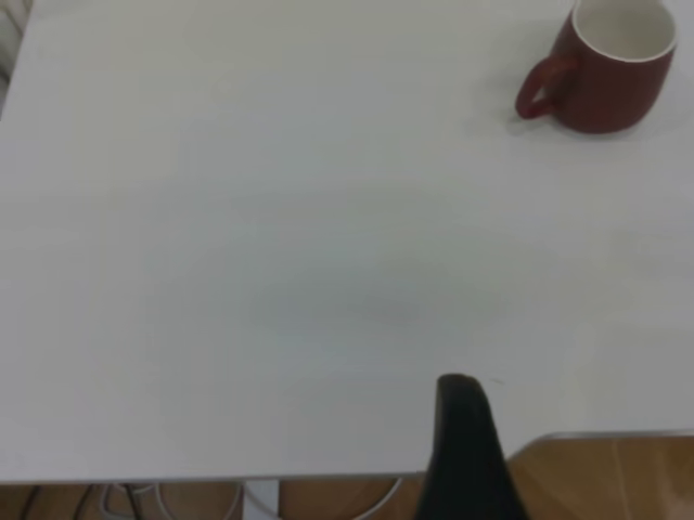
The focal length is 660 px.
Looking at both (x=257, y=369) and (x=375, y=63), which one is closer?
(x=257, y=369)

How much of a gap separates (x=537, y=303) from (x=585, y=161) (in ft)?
0.450

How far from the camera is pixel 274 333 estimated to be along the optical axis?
1.643 feet

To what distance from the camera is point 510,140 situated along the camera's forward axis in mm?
567

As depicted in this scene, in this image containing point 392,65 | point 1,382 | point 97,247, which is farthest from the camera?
point 392,65

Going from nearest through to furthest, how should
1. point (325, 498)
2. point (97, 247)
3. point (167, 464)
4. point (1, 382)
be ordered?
1. point (167, 464)
2. point (1, 382)
3. point (97, 247)
4. point (325, 498)

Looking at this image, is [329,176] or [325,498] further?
[325,498]

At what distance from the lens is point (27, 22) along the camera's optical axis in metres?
0.650

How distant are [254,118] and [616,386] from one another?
36.7 centimetres

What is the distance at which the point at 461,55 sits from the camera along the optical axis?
0.609m

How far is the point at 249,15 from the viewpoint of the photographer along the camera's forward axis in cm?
64.0

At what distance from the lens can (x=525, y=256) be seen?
520 millimetres

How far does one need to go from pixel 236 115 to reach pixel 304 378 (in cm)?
25.0

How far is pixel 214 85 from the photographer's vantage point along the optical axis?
1.985 feet

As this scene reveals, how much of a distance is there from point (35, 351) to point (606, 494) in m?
0.947

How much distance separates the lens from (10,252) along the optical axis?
21.23 inches

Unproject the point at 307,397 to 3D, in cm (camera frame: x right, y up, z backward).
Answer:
(-3.4, -9.3, -47.9)

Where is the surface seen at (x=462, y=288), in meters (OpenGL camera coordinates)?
(0.083, -0.016, -0.510)

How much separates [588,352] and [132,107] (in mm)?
435

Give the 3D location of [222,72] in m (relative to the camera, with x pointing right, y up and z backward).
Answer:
(-0.120, 0.180, -0.612)

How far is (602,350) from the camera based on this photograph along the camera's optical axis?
0.485 m

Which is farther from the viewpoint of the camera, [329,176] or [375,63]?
[375,63]

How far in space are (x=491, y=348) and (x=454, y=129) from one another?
0.199 m
